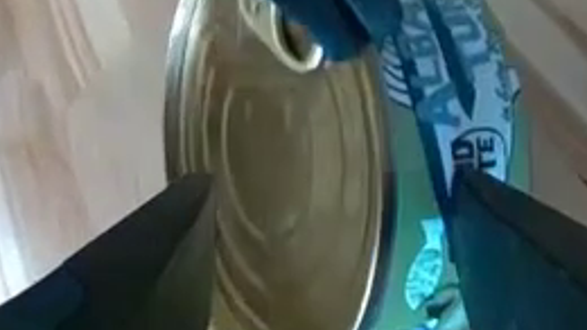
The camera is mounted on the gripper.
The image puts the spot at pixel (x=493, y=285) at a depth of 93 millimeters.
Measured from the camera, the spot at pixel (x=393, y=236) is 112 millimeters away.
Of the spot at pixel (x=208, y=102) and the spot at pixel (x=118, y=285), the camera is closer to the spot at pixel (x=118, y=285).
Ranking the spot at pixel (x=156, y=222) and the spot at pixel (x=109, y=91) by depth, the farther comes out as the spot at pixel (x=109, y=91).
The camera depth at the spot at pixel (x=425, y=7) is 118 millimeters.
